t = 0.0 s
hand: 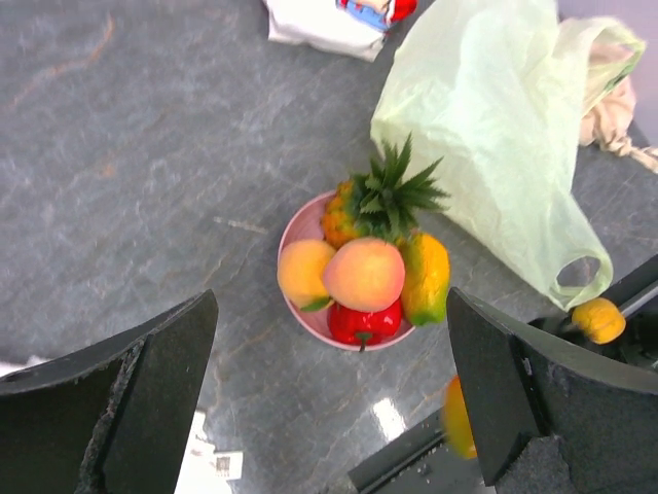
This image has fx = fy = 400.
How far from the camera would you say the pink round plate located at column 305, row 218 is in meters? Approximately 0.501 m.
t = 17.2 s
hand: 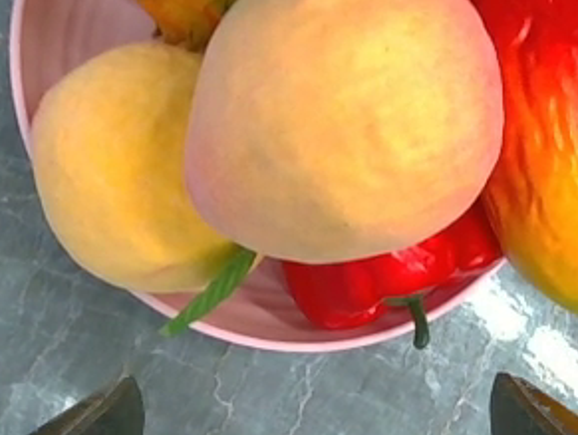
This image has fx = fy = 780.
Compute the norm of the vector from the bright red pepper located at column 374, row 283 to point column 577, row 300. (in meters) About 0.059 m.
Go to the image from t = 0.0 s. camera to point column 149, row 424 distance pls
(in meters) It's 0.096 m away.
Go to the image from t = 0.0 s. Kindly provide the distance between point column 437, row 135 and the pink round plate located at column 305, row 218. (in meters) Somewhere around 0.183 m.
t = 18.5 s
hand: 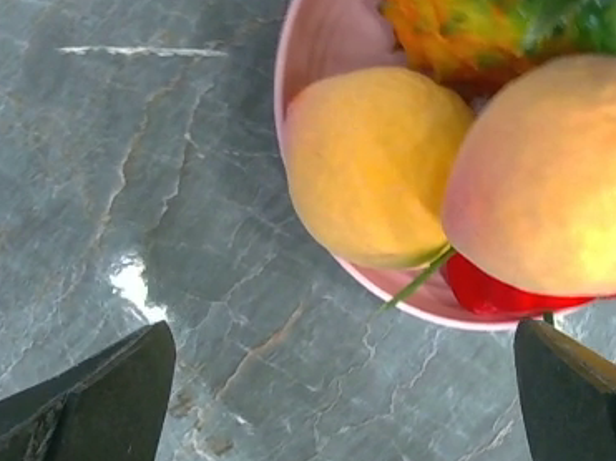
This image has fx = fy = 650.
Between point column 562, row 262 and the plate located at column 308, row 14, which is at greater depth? It would be the plate located at column 308, row 14.
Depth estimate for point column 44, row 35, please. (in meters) Estimated at 0.275 m.
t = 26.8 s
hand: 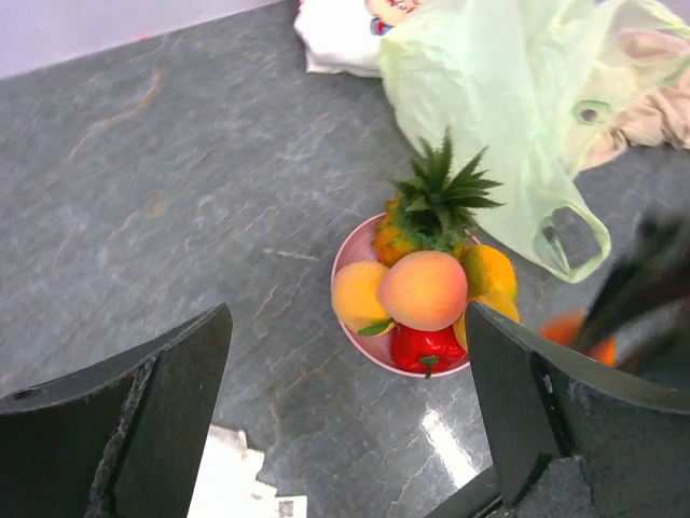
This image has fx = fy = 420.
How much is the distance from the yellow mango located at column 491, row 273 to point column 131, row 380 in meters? Straight line: 0.408 m.
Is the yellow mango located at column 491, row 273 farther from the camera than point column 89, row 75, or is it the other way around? Point column 89, row 75 is further away.
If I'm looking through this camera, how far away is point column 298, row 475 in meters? I'd say 0.418 m.
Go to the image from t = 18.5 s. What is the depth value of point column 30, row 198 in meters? That's 0.279 m.
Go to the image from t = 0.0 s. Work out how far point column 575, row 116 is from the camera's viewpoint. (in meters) Close to 0.501 m.
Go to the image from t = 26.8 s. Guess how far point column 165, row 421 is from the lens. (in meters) The depth is 0.097 m.
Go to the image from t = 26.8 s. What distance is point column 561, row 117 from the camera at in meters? Maybe 0.546 m.
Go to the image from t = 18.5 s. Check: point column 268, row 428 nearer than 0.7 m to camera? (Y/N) Y
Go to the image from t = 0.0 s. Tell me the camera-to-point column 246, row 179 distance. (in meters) That's 0.515 m.
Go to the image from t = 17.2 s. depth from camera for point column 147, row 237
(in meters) I'd estimate 0.218 m.
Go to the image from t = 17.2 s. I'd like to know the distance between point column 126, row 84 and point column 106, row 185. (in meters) It comes to 0.029 m.
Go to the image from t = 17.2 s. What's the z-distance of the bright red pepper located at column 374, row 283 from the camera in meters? The camera is 0.231 m from the bright red pepper located at column 374, row 283.
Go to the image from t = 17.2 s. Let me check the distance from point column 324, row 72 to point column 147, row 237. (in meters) About 0.081 m, straight-line.
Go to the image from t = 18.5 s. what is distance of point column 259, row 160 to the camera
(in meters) Depth: 0.292 m.
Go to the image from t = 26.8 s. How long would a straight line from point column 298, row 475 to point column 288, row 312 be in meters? 0.167 m
